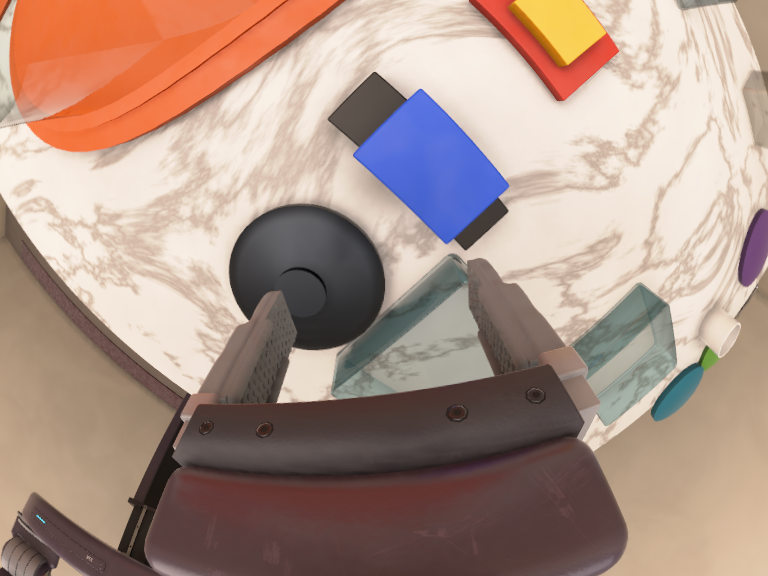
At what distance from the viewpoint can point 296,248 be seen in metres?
0.292

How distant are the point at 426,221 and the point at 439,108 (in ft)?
0.279

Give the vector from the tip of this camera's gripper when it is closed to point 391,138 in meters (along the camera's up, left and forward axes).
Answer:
(0.110, -0.009, 0.039)

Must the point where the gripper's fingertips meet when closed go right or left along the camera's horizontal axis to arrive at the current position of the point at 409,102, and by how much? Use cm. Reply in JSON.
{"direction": "right", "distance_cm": 2.1}

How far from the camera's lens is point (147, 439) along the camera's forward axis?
127.9cm

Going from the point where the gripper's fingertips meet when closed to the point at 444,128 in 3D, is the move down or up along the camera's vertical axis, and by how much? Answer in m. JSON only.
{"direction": "up", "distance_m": 0.118}

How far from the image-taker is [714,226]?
293 mm

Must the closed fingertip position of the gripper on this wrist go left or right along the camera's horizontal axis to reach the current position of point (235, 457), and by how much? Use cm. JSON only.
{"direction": "left", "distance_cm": 2.9}

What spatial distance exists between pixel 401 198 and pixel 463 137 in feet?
0.212

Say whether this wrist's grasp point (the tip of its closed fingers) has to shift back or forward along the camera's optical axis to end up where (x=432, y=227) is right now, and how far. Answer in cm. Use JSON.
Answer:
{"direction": "forward", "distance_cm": 7.0}

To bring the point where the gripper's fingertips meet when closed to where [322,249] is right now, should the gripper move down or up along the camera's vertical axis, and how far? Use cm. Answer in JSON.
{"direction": "up", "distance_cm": 4.4}

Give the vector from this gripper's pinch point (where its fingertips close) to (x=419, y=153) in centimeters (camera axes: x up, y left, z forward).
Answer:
(10.1, -2.9, 4.4)

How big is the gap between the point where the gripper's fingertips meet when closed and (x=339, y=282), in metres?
0.163

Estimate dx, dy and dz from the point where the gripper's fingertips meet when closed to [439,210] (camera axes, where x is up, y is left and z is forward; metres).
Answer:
(0.064, -0.045, 0.064)

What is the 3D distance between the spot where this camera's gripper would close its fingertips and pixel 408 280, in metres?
0.184

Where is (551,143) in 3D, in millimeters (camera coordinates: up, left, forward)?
(154, -178, 260)

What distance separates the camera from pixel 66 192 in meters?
0.251

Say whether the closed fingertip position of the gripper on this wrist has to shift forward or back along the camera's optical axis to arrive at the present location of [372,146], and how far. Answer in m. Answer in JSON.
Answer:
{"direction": "forward", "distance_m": 0.041}

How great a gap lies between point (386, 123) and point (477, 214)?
96mm

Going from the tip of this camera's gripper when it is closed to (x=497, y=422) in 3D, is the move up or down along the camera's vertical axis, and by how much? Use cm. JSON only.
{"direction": "down", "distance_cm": 2.1}
